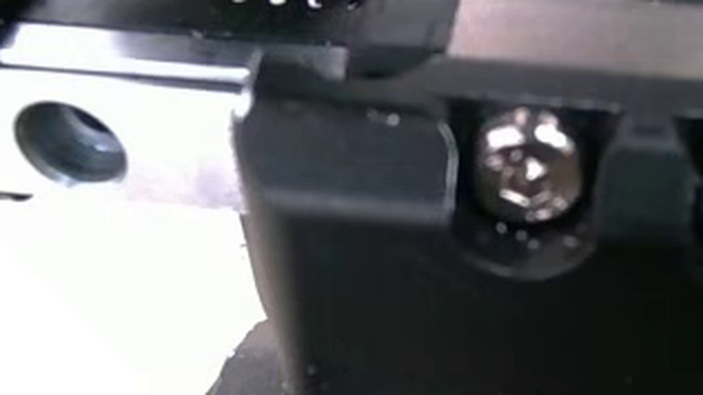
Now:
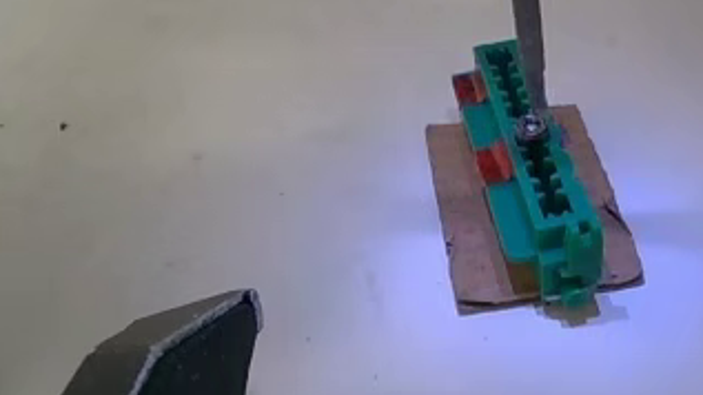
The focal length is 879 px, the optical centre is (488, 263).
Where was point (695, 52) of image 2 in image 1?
out of view
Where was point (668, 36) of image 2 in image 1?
out of view
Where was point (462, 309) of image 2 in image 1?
out of view
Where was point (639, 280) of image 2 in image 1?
out of view
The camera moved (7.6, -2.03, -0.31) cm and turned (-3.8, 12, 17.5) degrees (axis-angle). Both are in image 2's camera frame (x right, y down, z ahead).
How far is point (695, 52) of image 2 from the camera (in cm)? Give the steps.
In image 1: out of view, so can't triangulate
Depth by eye: about 16.9 cm
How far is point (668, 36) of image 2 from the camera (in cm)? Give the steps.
In image 1: out of view, so can't triangulate
Depth by eye: about 17.3 cm
